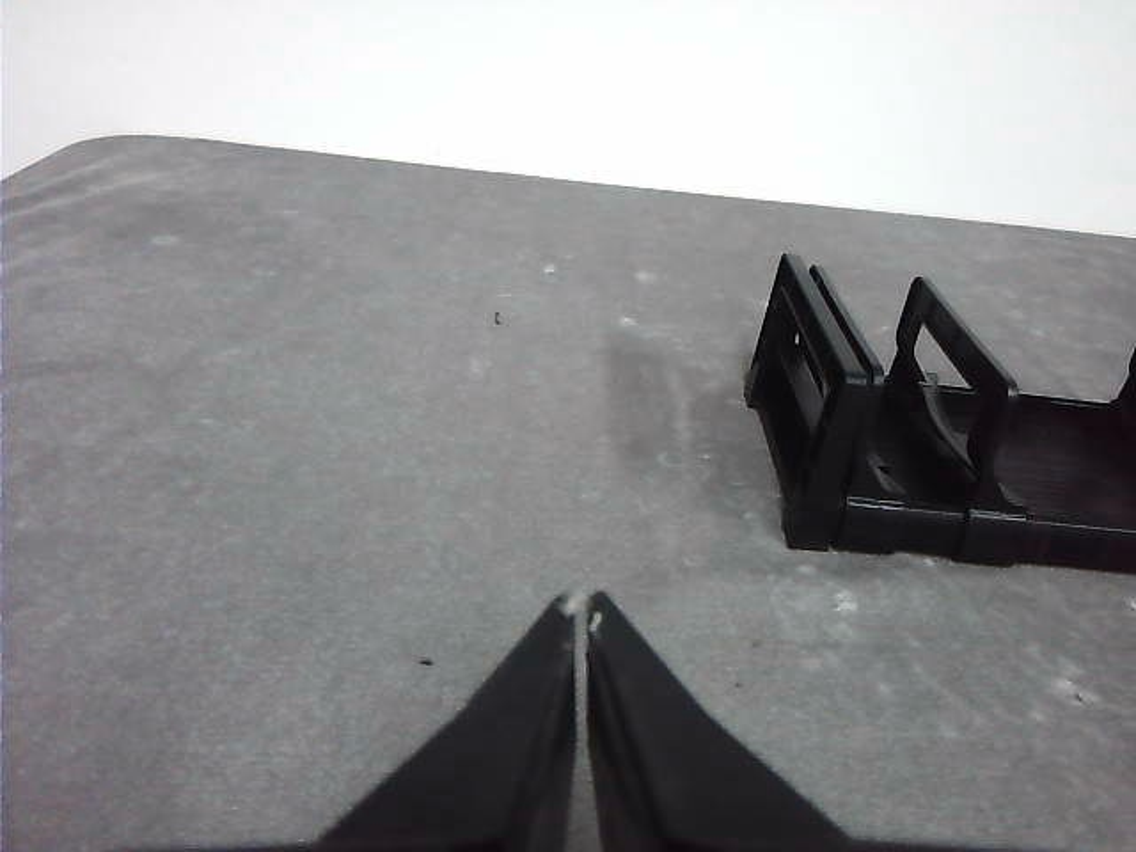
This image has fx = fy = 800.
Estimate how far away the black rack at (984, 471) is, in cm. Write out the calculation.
Real size ~ 10.1 cm
Opposite edges: (934, 553), (954, 313)
Apparent size = sqrt((954 - 934)**2 + (553 - 313)**2) = 241 px
Distance = focal length * real size / apparent size = 800 * 10.1 / 241 = 33.5 cm
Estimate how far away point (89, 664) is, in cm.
24.1
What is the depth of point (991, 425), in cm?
30.6
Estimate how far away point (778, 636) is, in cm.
28.0
